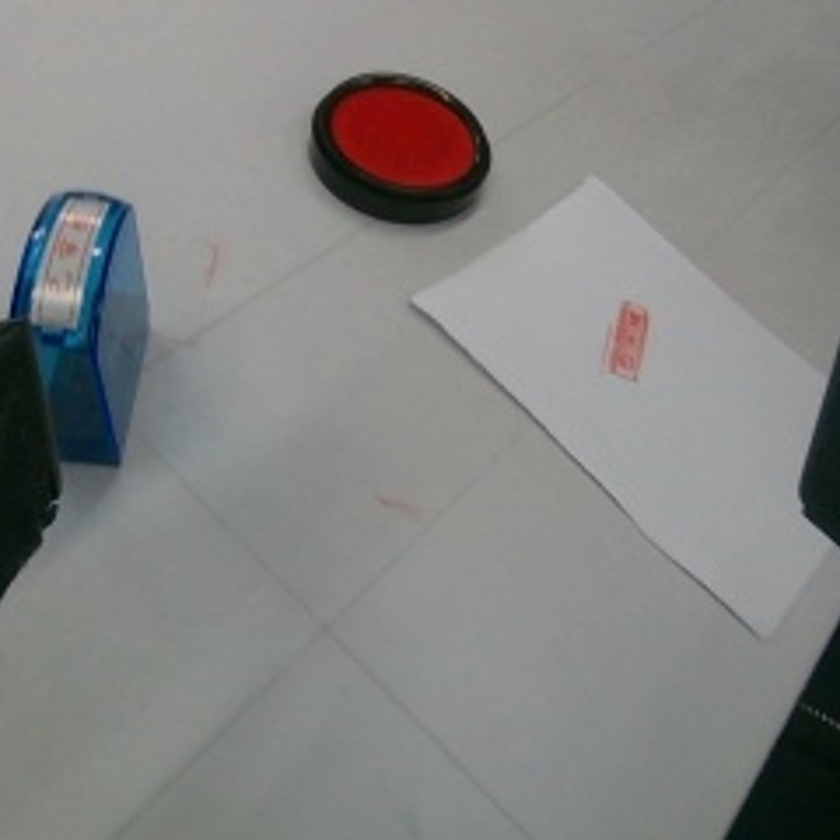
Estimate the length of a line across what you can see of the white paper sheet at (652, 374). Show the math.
Physical size ≈ 14.5 cm
Edge pixels: (512, 236), (813, 534)
Size in the image = √((813 − 512)² + (534 − 236)²) = 424 px
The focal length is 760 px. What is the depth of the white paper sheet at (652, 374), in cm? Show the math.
Depth = focal length × physical size ÷ size in the image = 760 × 14.5 ÷ 424 = 26.0 cm
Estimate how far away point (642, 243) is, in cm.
29.9
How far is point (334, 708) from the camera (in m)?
0.186
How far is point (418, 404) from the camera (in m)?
0.238
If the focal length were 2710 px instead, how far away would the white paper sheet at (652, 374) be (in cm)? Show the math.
Depth = focal length × physical size ÷ size in the image = 2710 × 14.5 ÷ 424 = 92.7 cm
